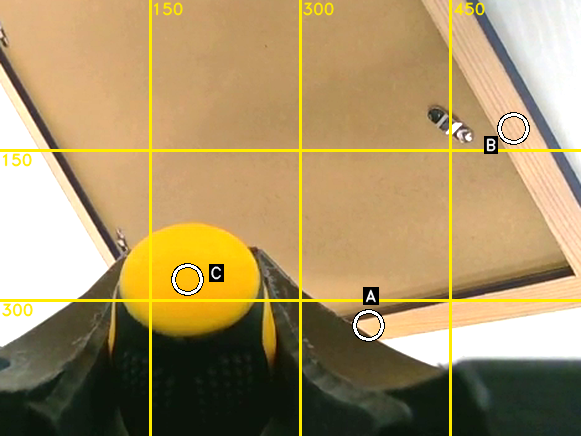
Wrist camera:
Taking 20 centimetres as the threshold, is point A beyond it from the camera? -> Yep.
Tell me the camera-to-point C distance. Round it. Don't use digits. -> Ten centimetres.
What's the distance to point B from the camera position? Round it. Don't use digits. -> Twenty-five centimetres.
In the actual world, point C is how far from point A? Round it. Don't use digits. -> Twenty-five centimetres.
